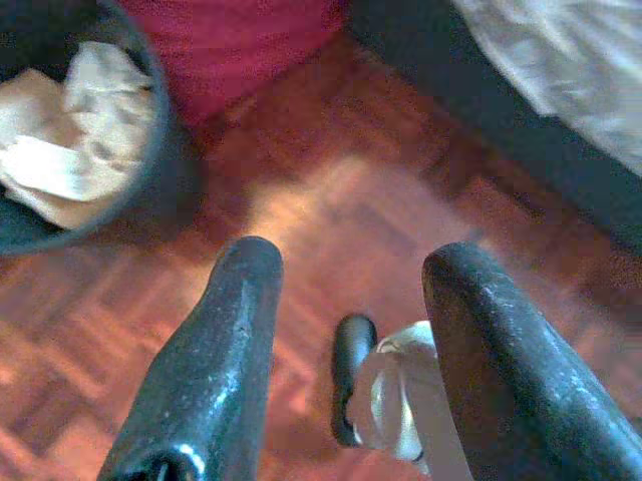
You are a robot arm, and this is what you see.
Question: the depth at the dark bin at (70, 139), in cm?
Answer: Somewhere near 52.2 centimeters.

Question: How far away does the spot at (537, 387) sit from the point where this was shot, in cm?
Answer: It's about 5.7 centimeters away.

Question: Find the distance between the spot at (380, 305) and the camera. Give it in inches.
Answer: Roughly 26.1 inches from the viewpoint.

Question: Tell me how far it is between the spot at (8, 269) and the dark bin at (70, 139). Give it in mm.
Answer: Around 310 millimeters.

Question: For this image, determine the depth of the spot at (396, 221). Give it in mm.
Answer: That's 674 millimeters.

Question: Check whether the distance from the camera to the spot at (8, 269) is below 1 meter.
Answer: Yes

